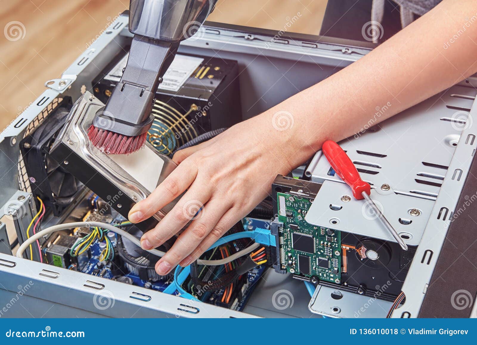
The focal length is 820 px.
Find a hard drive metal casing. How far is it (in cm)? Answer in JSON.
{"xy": [103, 163], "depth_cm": 75.4}
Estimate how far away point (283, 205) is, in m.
0.771
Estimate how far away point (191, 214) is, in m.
0.778
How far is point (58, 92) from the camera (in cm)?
91.6
